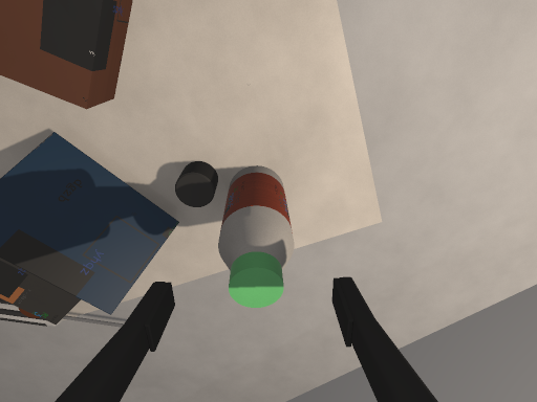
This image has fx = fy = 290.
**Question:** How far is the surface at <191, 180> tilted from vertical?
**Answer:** 89 degrees

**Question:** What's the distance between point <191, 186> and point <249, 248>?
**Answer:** 88 mm

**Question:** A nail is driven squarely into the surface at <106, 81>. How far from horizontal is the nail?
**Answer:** 0 degrees

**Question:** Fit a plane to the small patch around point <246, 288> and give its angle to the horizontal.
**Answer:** 0 degrees

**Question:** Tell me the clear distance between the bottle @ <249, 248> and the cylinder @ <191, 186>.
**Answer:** 10 mm

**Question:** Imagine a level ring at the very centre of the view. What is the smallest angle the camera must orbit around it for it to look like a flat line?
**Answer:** 61 degrees

